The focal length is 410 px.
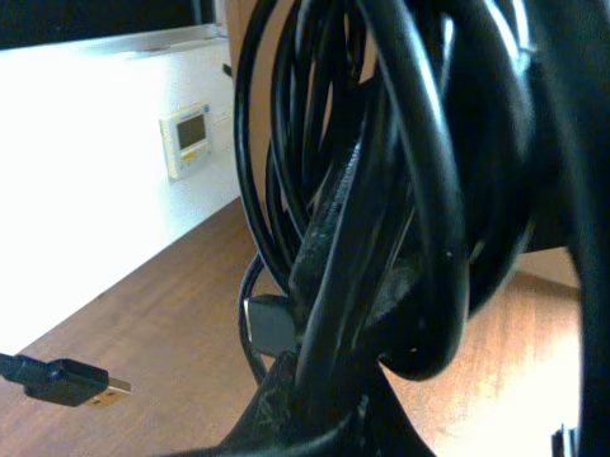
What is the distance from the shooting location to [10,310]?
24.23 inches

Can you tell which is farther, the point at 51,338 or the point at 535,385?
the point at 51,338

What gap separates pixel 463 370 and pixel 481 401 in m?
0.06

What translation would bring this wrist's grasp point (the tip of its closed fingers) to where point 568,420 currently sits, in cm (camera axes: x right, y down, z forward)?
(35.8, 23.2, 44.5)

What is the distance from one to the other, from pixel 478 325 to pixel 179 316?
509mm

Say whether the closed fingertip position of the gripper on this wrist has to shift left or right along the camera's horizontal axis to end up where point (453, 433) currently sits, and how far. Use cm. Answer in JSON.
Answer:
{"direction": "right", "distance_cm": 18.9}

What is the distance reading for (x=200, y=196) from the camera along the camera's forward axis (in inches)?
36.68

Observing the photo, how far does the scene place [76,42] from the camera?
2.170 ft

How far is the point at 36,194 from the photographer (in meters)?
0.61

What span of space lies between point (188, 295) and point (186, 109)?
354 millimetres

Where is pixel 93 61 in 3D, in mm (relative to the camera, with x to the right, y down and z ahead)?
(-316, -251, 638)

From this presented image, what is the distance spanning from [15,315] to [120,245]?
19.2 cm

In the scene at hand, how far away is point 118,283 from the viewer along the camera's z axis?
776 mm

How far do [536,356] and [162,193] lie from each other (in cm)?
73.1

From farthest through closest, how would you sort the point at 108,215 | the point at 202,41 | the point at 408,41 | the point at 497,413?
the point at 202,41 → the point at 108,215 → the point at 497,413 → the point at 408,41

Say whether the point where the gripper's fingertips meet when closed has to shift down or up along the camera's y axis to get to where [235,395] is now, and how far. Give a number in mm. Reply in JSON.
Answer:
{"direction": "down", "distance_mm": 197}

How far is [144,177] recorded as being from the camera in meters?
0.77

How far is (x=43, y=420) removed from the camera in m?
0.55

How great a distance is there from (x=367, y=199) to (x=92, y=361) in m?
0.67

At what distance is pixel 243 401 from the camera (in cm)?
56.9

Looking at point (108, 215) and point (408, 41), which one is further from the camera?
point (108, 215)

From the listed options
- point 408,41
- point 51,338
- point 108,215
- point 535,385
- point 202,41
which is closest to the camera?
point 408,41

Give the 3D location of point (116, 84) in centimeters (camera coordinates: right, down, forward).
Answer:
(-29.7, -22.9, 67.2)

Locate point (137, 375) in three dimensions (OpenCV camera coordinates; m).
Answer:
(-0.239, 0.211, 0.607)

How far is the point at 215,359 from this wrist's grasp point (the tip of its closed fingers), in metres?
0.57

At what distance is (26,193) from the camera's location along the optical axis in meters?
0.59

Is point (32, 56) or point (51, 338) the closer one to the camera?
point (32, 56)
